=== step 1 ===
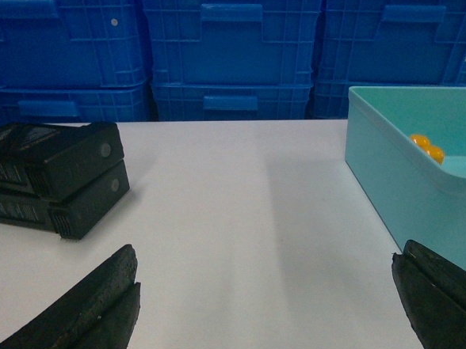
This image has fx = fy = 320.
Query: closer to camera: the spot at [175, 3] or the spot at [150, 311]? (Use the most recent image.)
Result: The spot at [150, 311] is nearer the lens.
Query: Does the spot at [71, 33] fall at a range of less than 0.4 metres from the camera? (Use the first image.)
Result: No.
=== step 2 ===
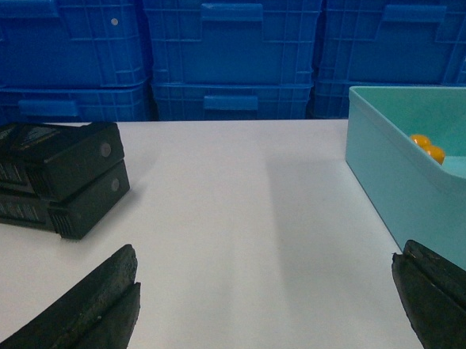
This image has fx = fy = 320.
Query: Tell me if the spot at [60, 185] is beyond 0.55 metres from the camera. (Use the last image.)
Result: No.
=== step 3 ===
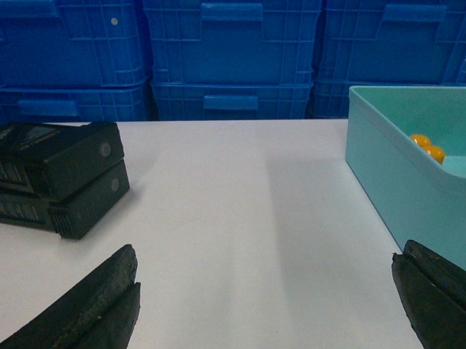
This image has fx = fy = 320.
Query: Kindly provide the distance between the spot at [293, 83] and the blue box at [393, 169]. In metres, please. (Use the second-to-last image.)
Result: Close to 0.349 metres.
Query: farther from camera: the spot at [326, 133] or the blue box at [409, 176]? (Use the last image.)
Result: The spot at [326, 133] is farther.
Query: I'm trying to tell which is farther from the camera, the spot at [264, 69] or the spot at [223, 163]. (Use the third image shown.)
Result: The spot at [264, 69] lies farther out.
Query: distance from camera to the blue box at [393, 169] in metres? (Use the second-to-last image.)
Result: About 0.291 metres.
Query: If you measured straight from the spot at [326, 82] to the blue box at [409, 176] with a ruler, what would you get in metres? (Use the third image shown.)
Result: It comes to 0.408 metres.
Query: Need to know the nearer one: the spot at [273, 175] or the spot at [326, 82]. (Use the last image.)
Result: The spot at [273, 175], I think.
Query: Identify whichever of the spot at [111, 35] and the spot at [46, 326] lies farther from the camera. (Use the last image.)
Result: The more distant is the spot at [111, 35].
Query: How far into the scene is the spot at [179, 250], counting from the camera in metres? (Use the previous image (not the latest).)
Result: Its depth is about 0.293 metres.
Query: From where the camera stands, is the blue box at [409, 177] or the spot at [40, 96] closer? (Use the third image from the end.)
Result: It looks like the blue box at [409, 177] is nearer.
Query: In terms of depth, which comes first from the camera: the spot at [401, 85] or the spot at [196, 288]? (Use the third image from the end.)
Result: That's the spot at [196, 288].
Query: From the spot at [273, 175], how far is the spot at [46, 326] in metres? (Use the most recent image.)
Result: Approximately 0.358 metres.
